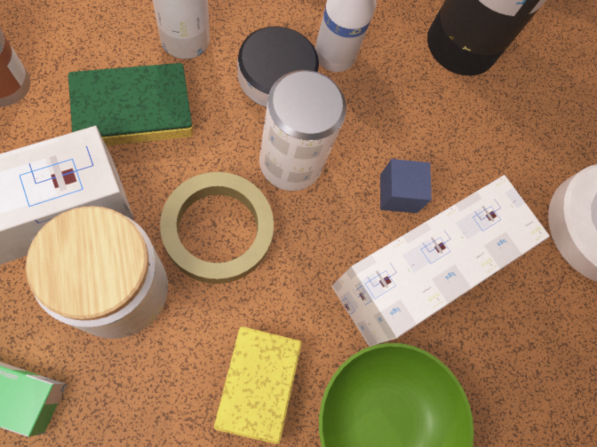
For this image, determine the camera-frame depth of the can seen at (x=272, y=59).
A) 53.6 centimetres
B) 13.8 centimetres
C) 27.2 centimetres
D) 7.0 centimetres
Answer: A
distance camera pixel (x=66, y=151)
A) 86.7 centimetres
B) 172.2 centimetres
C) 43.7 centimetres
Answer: C
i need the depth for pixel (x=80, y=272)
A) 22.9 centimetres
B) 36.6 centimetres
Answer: B
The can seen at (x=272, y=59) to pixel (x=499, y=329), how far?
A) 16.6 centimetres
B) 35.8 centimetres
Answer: B
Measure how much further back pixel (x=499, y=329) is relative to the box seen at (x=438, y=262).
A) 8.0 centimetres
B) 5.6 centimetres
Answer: A
